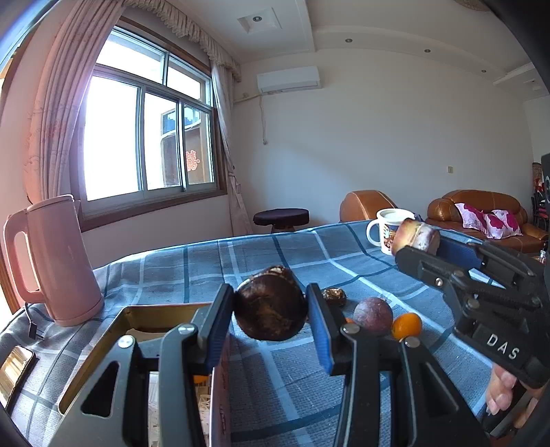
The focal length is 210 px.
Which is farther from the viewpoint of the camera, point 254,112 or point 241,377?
point 254,112

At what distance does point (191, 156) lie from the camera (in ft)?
6.503

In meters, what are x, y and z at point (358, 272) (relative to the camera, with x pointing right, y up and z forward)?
(0.180, -0.074, 0.389)

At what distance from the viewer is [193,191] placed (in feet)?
6.290

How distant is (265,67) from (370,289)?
3.027m

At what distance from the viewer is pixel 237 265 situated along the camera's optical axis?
1.412 feet

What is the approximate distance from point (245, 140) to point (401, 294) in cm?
265.7

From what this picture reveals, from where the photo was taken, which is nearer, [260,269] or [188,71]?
[260,269]

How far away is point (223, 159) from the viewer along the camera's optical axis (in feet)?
7.674

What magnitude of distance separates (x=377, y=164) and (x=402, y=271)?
8.450 feet

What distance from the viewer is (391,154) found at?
2119 millimetres

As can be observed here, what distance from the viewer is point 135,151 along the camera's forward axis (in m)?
1.227

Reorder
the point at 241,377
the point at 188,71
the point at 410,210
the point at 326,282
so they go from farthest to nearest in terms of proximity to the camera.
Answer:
the point at 410,210 → the point at 188,71 → the point at 326,282 → the point at 241,377

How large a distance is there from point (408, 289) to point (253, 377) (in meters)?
0.289

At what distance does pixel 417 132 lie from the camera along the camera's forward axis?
1.934 meters

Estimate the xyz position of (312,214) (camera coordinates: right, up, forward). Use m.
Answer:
(0.545, 0.260, 2.570)

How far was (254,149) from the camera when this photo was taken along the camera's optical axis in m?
2.537

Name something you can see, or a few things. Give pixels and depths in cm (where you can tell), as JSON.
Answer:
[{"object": "phone", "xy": [13, 371]}, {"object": "pink kettle", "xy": [58, 265]}, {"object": "dark brown round fruit", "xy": [270, 305], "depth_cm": 10.6}, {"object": "open tin box", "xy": [138, 319], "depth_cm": 24.2}]
